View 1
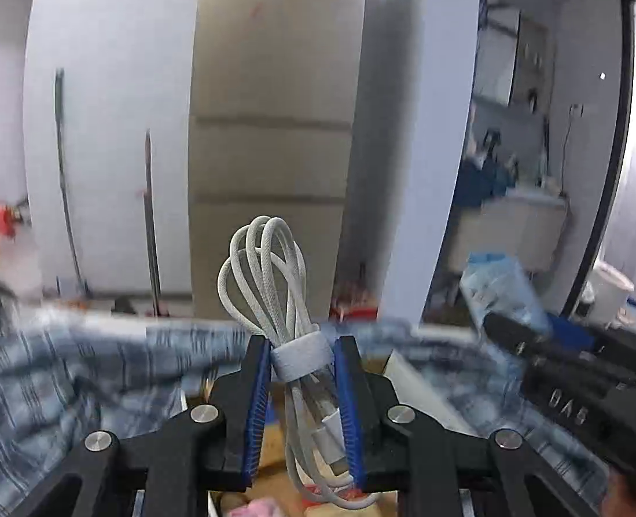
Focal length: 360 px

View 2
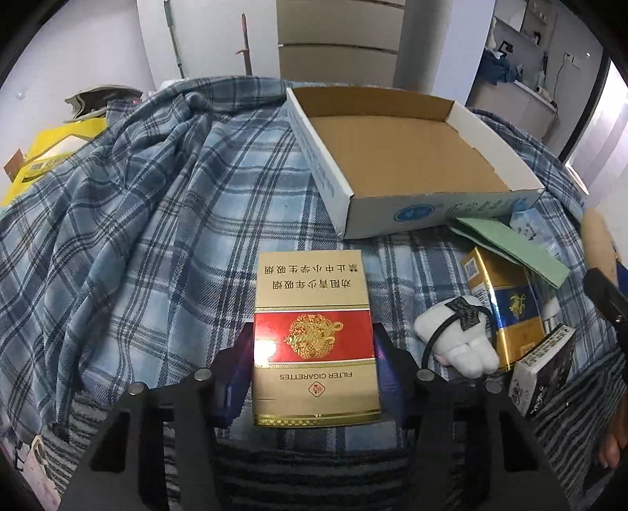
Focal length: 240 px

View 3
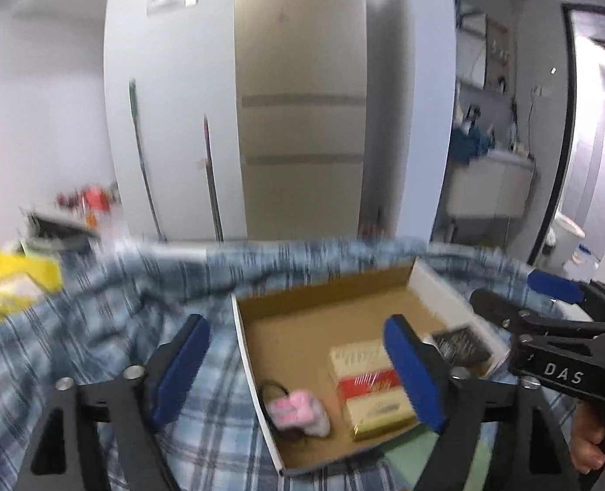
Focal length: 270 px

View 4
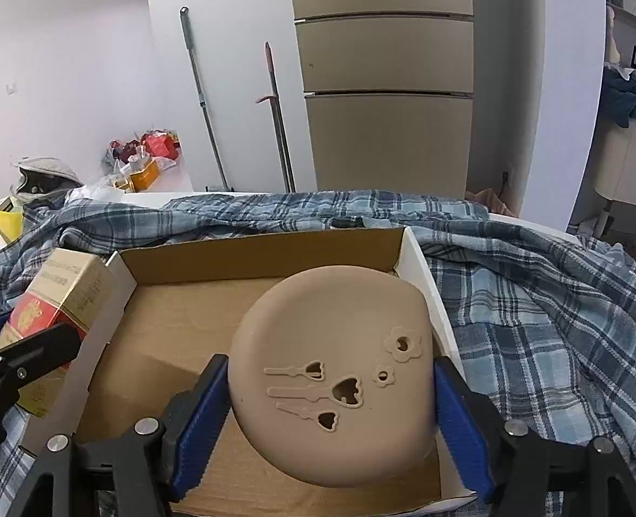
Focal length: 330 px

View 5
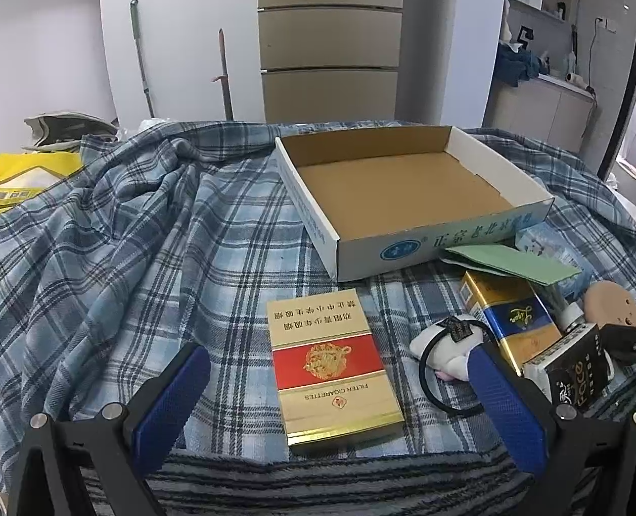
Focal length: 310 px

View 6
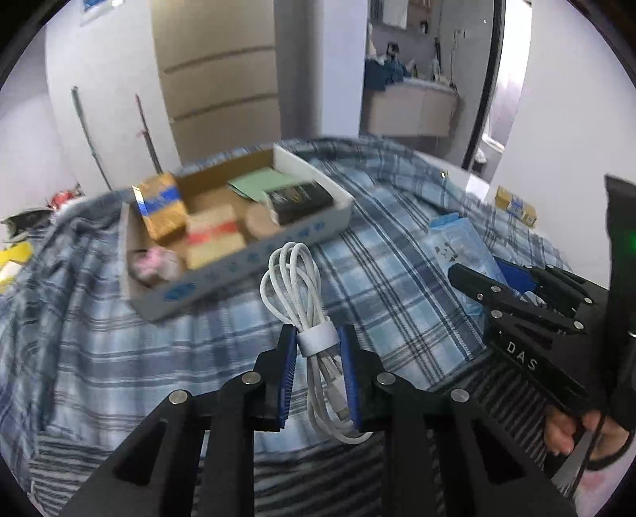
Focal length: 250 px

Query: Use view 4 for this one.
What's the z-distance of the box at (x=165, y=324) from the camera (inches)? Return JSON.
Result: {"result_in": 9.1}
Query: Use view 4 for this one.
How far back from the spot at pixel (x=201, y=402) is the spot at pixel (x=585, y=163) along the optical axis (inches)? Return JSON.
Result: {"result_in": 31.2}
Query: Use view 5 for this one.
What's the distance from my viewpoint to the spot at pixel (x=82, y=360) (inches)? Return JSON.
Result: {"result_in": 5.8}
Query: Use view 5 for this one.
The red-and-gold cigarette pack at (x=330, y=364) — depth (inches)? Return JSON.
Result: {"result_in": 5.9}
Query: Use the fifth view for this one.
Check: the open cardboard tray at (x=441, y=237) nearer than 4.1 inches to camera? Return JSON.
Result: {"result": false}
